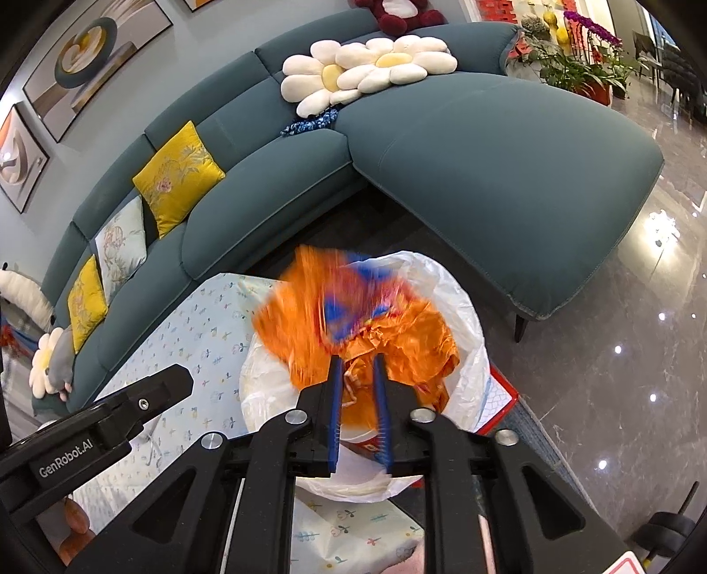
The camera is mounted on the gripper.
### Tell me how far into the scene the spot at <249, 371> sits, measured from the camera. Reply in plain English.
Roughly 28.7 cm.

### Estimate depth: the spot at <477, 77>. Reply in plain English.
I'd say 65.7 cm.

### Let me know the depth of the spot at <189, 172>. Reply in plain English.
I'd estimate 93.0 cm.

